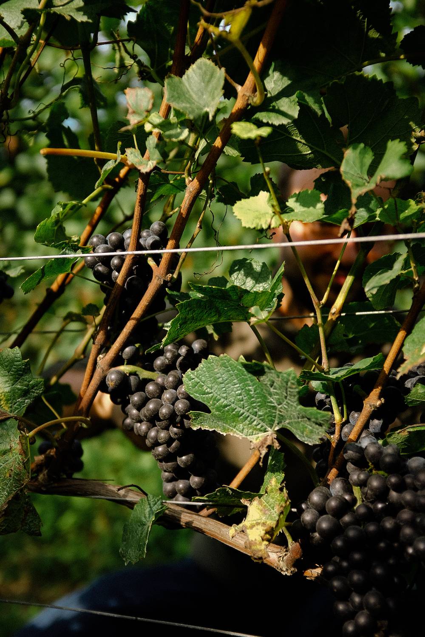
Q: What depth would a depth sensor at the camera report for the green grape leaf at (251,401)? [cm] Just the number.
A: 58.6
Q: Find the depth of the bunch of dark purple grapes at (169,420). [cm] Just the number.
A: 67.4
Q: How far does the camera sit from the leaf stem at (315,304)? [cm] Just the number.
A: 61.5
Q: Is the distance from the camera to the brown vine stem at (169,515) smaller than the distance from the camera to point (384,456)? Answer yes or no.
A: no
Q: Depth-wise, point (76,489) or point (267,302): which comes first?
A: point (267,302)
Q: Camera-to-point (353,336) range? [cm] Just the number.
A: 70.2
Q: dist the leaf stem at (315,304) to the green grape leaf at (251,401)? [cm] Just the number.
A: 9.5
